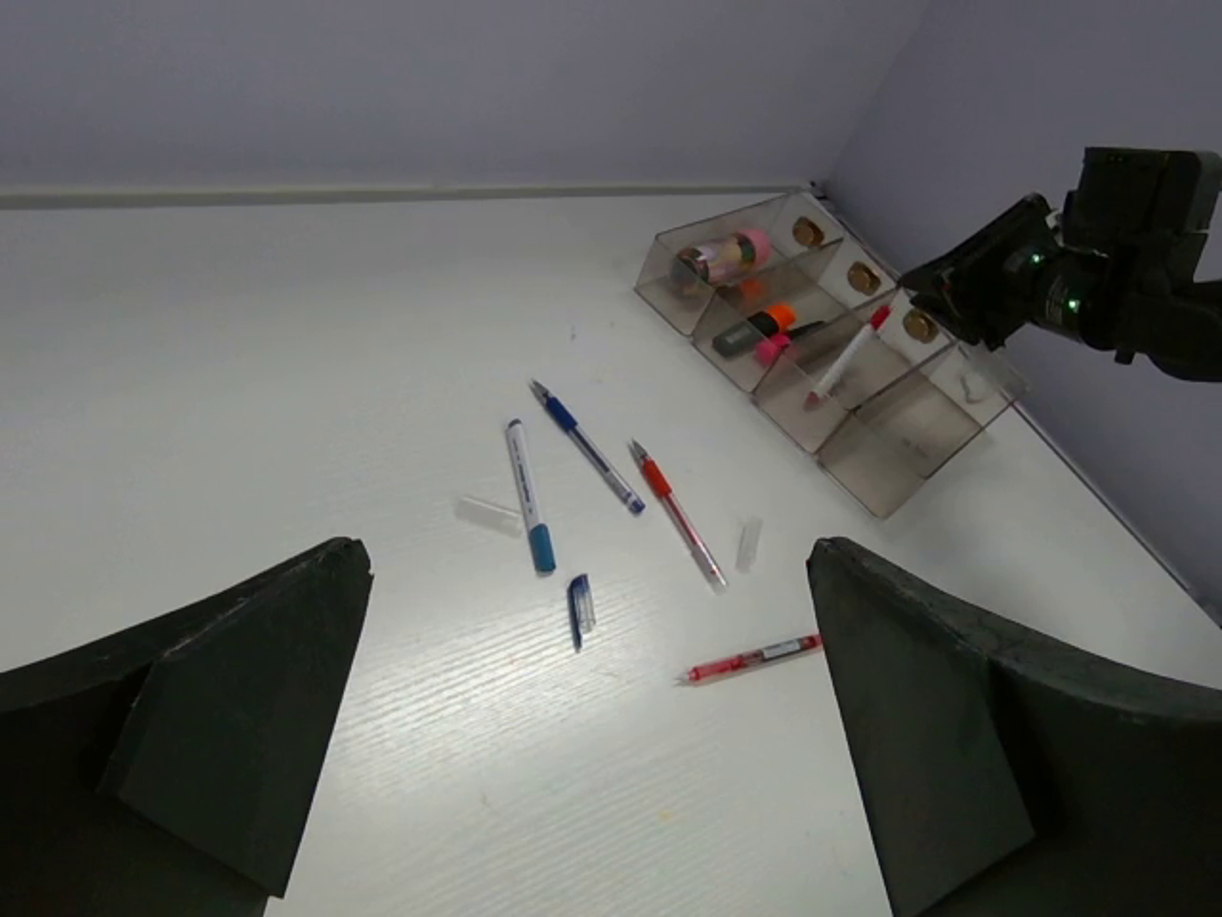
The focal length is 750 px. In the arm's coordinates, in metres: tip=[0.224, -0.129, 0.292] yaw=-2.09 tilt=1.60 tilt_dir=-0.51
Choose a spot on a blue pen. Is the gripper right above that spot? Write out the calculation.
Blue pen: at (545, 396)
Where the gripper would land: (424, 873)
Error right in the picture ≈ 0.037 m
Error up in the picture ≈ 0.329 m
Picture right, in the arm's axes = (cos(yaw), sin(yaw)) = (cos(-2.09), sin(-2.09)) = (-0.496, -0.868)
Picture up, in the arm's axes = (-sin(yaw), cos(yaw)) = (0.868, -0.496)
Move = error right · picture right + error up · picture up = 0.037 · (-0.496, -0.868) + 0.329 · (0.868, -0.496) = (0.267, -0.195) m
New position = tip + move = (0.224, -0.129) + (0.267, -0.195) = (0.491, -0.324) m
Distance to move = √(0.267² + (-0.195)²) = 0.331 m
Lined up (within 0.02 m)? 0.331 ≥ 0.02, so no
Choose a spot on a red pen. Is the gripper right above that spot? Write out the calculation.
Red pen: at (715, 667)
Where the gripper would land: (424, 873)
Error right in the picture ≈ 0.159 m
Error up in the picture ≈ 0.127 m
Picture right, in the arm's axes = (cos(yaw), sin(yaw)) = (cos(-2.09), sin(-2.09)) = (-0.496, -0.868)
Picture up, in the arm's axes = (-sin(yaw), cos(yaw)) = (0.868, -0.496)
Move = error right · picture right + error up · picture up = 0.159 · (-0.496, -0.868) + 0.127 · (0.868, -0.496) = (0.031, -0.201) m
New position = tip + move = (0.224, -0.129) + (0.031, -0.201) = (0.255, -0.330) m
Distance to move = √(0.031² + (-0.201)²) = 0.203 m
Lined up (within 0.02 m)? 0.203 ≥ 0.02, so no
